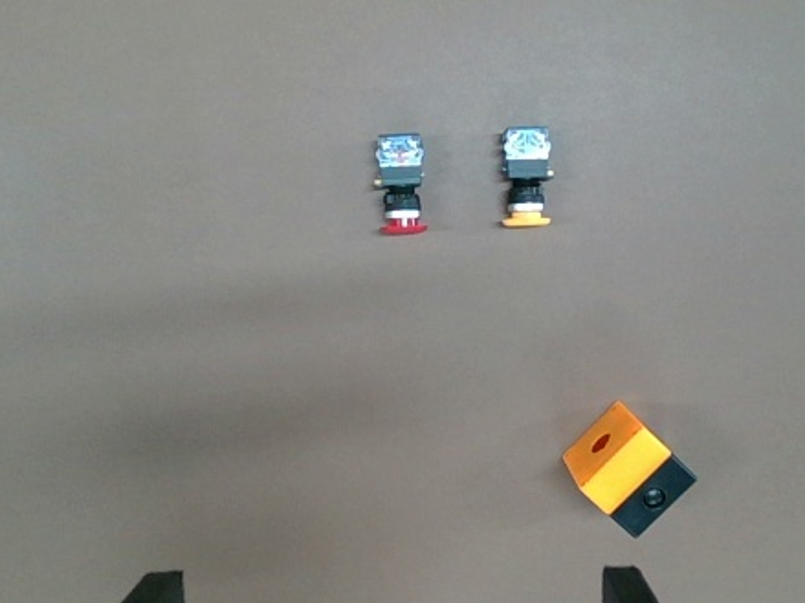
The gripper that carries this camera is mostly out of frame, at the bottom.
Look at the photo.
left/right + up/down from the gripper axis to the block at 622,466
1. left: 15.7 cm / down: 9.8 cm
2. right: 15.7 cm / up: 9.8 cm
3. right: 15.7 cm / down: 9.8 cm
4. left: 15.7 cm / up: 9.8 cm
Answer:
3
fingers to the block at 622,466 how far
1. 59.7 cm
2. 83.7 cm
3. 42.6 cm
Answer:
3
